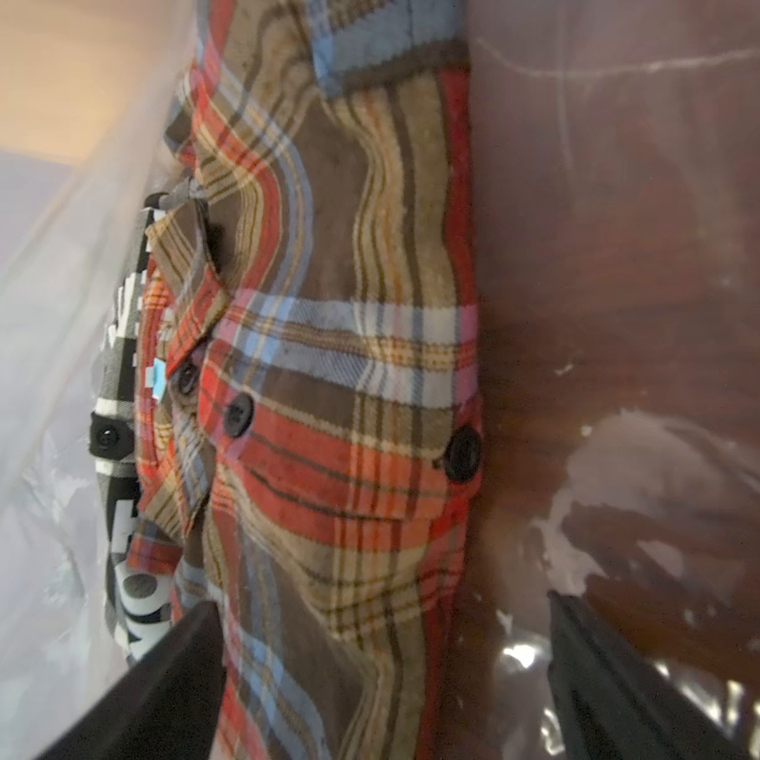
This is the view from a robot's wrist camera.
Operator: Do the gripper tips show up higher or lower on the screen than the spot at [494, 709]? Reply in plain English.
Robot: The gripper tips are higher in the photo.
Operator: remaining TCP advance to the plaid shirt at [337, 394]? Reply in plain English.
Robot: The remaining forward travel before the fingers are even with the plaid shirt at [337, 394] is 18mm.
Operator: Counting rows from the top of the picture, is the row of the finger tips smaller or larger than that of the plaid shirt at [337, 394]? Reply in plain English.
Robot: The row number is larger for the finger tips.
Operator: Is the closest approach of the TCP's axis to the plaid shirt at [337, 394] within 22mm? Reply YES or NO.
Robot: NO.
